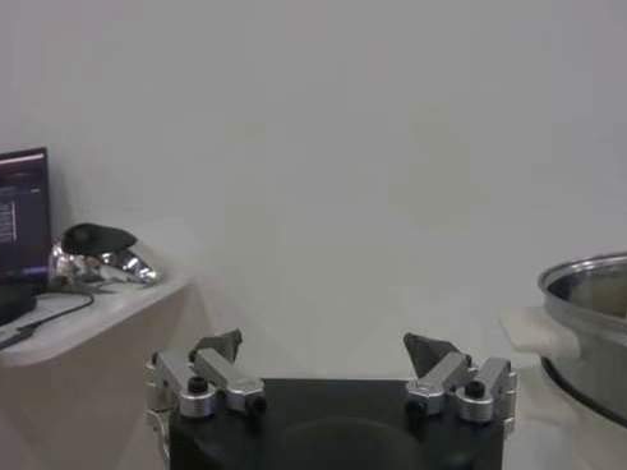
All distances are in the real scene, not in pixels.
the spot at pixel 270,332 → the spot at pixel 442,96 length: 0.494m.
distance from camera to the spot at pixel 37,174: 0.813m.
further back: the spot at pixel 38,323 or the spot at pixel 270,332: The spot at pixel 270,332.
distance between the spot at pixel 37,174 and the spot at pixel 536,254: 0.916m.
